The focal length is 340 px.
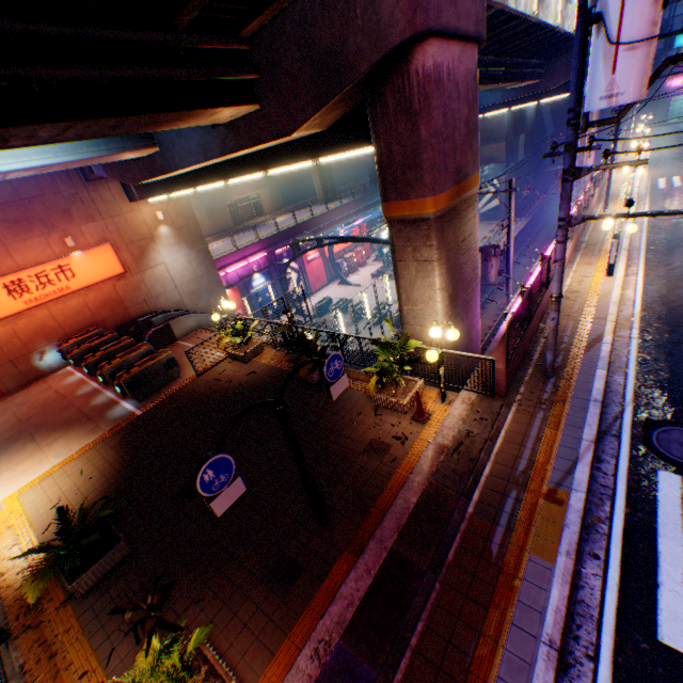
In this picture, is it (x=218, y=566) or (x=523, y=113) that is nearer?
(x=218, y=566)

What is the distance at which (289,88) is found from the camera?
7.80 meters

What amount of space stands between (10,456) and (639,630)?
53.8 ft

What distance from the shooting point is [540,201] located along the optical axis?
49.6 meters

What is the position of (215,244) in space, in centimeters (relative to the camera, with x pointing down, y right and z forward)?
(-1179, -1544, 4169)

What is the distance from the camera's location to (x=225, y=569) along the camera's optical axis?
6.45 m

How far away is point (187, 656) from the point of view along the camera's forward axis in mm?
4535

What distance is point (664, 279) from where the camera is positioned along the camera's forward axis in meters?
12.8

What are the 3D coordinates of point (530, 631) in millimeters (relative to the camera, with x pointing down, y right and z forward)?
(4159, 2719, 4902)

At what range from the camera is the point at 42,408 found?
44.8 feet

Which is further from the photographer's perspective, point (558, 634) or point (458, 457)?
point (458, 457)

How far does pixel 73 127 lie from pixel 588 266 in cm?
1752

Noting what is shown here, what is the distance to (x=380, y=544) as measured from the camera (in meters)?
6.16

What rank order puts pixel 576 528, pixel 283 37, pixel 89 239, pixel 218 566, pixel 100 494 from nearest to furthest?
pixel 576 528 → pixel 218 566 → pixel 283 37 → pixel 100 494 → pixel 89 239

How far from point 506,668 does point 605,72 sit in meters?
8.76

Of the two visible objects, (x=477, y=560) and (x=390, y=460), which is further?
(x=390, y=460)

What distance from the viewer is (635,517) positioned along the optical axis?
607cm

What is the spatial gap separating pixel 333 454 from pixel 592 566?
17.0 ft

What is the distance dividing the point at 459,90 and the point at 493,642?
34.2ft

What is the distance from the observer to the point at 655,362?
9203 millimetres

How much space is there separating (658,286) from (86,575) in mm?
18553

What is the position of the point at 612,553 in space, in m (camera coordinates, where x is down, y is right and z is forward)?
(3.53, 4.50, 5.68)

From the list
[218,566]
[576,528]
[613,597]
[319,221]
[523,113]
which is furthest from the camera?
[523,113]
